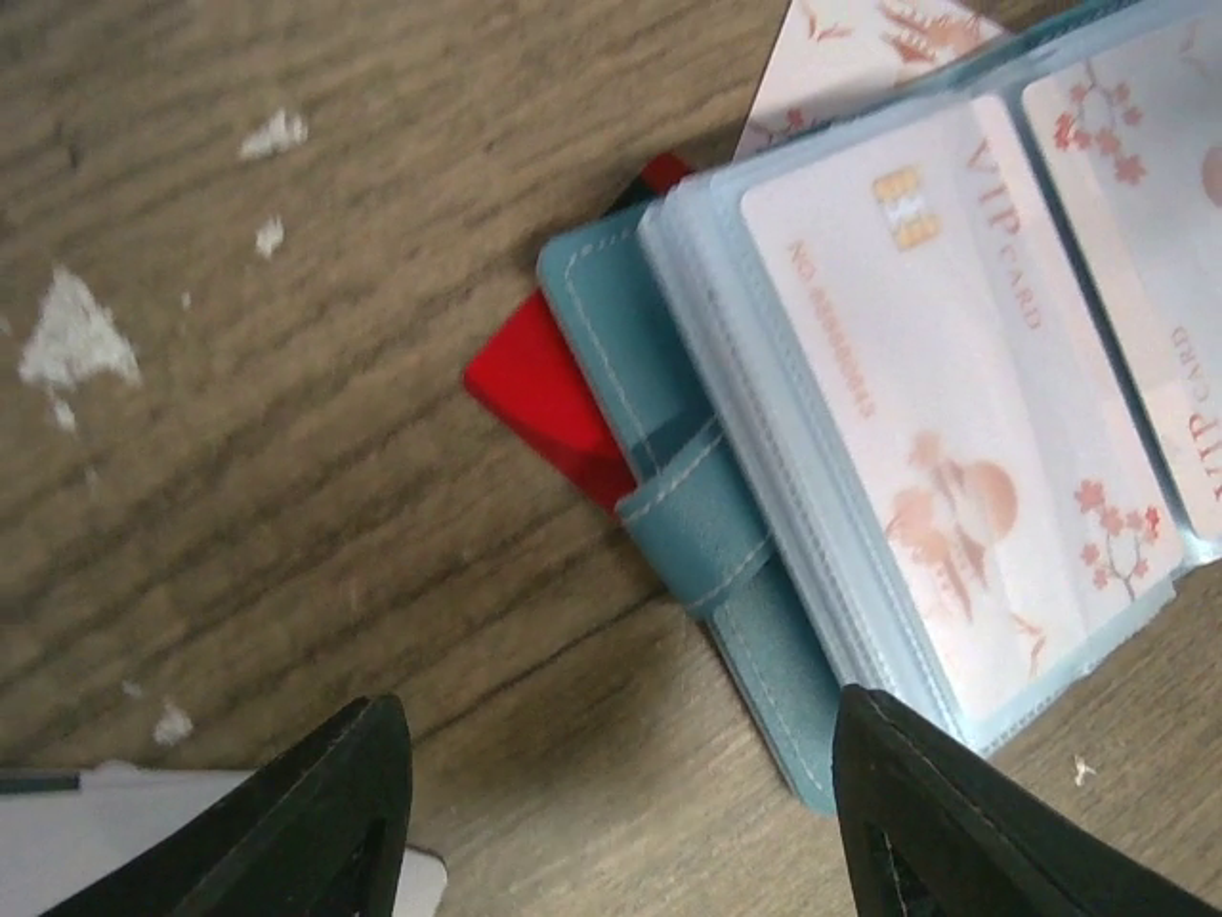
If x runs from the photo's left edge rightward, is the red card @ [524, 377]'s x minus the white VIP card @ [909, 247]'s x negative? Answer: Yes
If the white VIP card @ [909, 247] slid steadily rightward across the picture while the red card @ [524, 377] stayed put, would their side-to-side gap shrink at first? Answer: No
